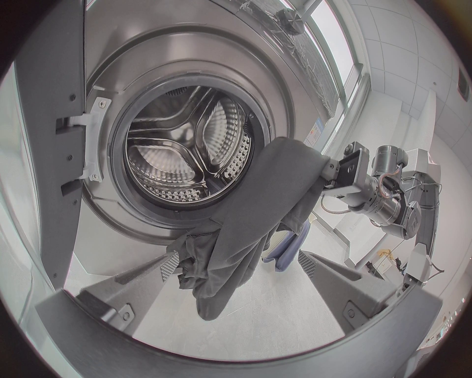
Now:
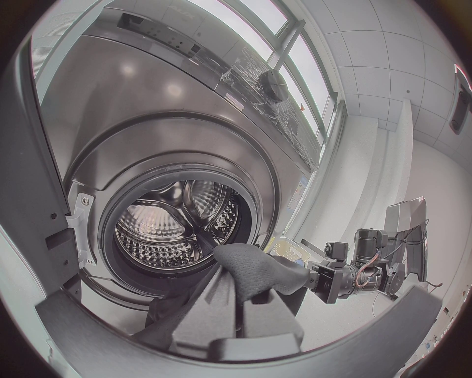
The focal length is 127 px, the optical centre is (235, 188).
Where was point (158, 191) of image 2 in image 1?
[171, 130]
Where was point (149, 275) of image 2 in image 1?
[157, 205]
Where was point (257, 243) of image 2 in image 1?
hidden
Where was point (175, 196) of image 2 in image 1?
[187, 138]
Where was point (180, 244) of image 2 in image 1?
[190, 189]
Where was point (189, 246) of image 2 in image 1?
[199, 191]
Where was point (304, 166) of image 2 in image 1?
[321, 107]
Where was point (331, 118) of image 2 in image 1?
[353, 88]
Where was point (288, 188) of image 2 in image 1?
[304, 125]
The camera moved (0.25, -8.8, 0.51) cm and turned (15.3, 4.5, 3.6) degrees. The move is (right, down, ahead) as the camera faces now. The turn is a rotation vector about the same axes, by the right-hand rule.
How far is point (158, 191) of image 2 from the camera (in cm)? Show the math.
Match in image 1: (171, 130)
Lens distortion: too large to triangulate
Depth ~ 41.5 cm
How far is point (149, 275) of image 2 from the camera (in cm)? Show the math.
Match in image 1: (157, 205)
Lens distortion: too large to triangulate
Depth ~ 23.8 cm
